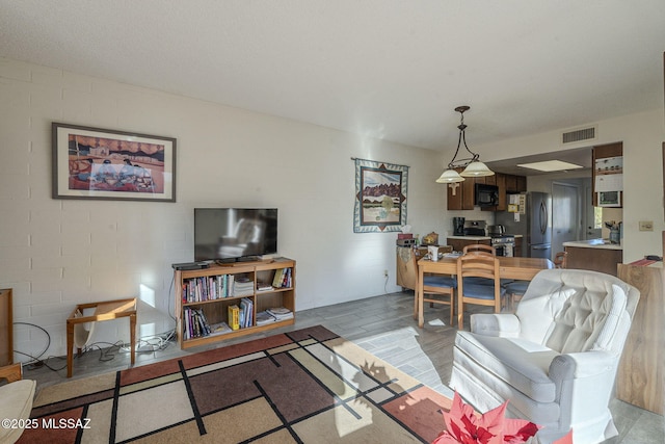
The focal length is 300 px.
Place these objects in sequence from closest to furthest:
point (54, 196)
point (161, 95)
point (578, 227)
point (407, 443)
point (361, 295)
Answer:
1. point (407, 443)
2. point (54, 196)
3. point (161, 95)
4. point (361, 295)
5. point (578, 227)

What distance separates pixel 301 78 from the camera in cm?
278

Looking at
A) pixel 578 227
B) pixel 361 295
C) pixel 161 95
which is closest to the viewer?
pixel 161 95

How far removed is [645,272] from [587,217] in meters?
6.74

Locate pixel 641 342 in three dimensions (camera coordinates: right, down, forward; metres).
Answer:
(2.12, 0.82, 2.09)

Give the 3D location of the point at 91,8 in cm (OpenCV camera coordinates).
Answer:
(-148, -131, 187)

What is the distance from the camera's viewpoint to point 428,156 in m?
5.55

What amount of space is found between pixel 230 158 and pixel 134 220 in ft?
3.81

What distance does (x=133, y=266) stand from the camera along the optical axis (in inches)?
116

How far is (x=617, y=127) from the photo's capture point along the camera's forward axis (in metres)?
3.72

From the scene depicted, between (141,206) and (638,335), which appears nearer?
(638,335)

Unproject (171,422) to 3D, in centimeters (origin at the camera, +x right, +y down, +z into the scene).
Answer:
(-98, 123, 187)

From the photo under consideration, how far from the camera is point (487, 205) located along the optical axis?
5926 millimetres

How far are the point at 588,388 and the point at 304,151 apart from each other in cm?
351

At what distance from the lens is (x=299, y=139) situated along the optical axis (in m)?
4.02

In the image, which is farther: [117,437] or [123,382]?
[123,382]

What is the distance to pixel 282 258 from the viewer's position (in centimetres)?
366

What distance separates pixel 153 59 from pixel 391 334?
3.36 metres

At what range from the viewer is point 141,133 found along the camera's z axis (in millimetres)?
2971

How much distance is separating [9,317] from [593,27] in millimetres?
4718

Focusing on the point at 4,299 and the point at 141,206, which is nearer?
the point at 4,299

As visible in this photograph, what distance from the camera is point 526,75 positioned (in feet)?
8.80

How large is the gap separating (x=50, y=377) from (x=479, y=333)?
3304mm
